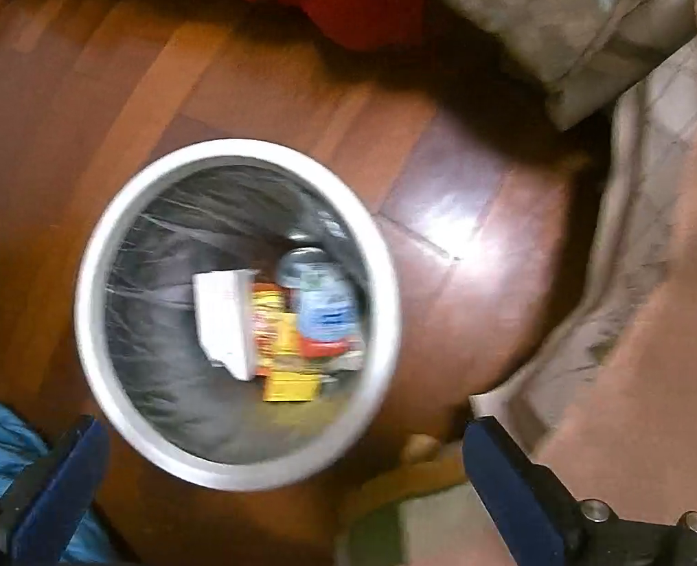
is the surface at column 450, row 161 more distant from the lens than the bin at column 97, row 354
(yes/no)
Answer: yes
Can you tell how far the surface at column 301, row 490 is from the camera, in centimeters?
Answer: 52.9 cm
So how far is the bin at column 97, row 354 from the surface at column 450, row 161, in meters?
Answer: 0.463 m
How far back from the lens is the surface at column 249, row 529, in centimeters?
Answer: 53.5 cm
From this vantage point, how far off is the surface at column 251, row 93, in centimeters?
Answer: 58.4 cm
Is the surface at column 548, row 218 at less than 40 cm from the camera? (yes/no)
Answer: no
